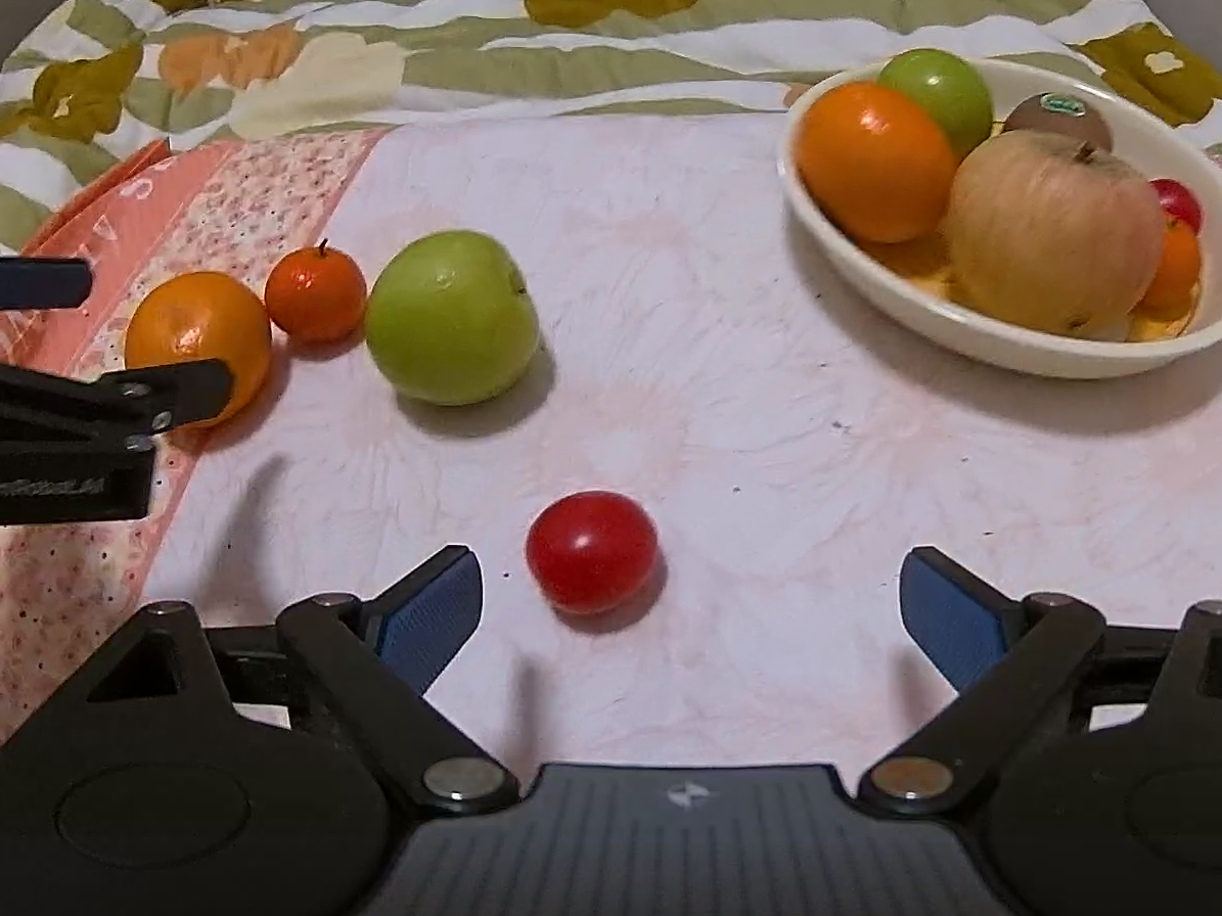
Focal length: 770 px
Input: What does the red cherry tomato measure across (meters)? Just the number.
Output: 0.034
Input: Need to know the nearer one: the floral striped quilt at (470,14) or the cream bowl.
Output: cream bowl
